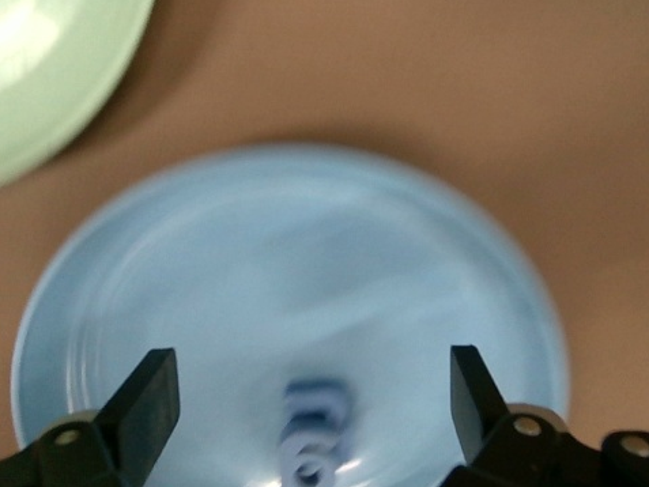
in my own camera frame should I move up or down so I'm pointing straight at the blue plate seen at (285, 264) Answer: up
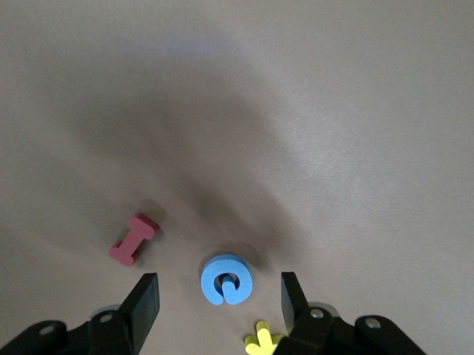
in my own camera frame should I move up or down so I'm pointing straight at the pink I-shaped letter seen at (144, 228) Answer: up
